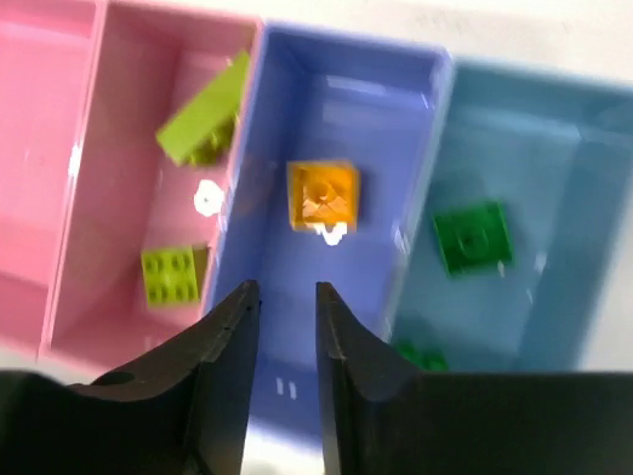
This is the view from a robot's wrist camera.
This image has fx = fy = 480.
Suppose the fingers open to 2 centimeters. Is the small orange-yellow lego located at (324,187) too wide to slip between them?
yes
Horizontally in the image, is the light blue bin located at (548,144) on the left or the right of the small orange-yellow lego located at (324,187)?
right
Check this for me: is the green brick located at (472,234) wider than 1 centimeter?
yes
